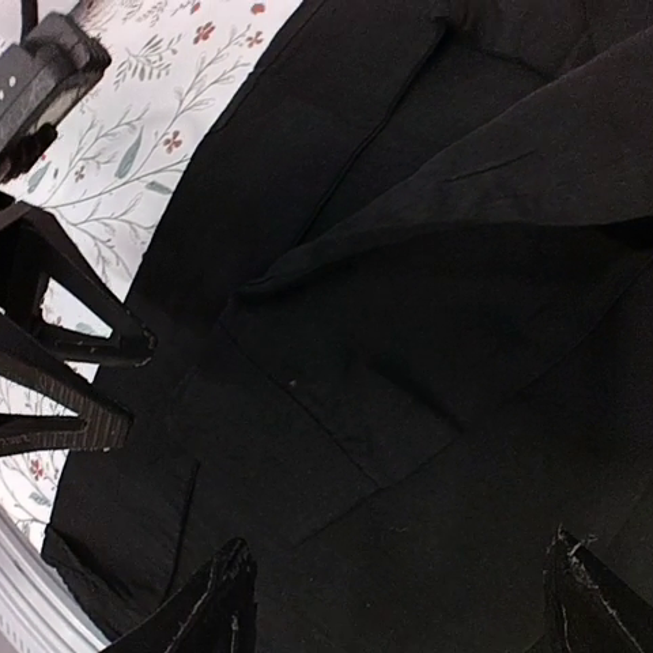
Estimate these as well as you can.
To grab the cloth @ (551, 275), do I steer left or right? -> right
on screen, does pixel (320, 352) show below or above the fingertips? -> above
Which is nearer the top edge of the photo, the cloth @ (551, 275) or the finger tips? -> the cloth @ (551, 275)
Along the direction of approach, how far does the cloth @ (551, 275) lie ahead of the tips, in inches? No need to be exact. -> 4 in
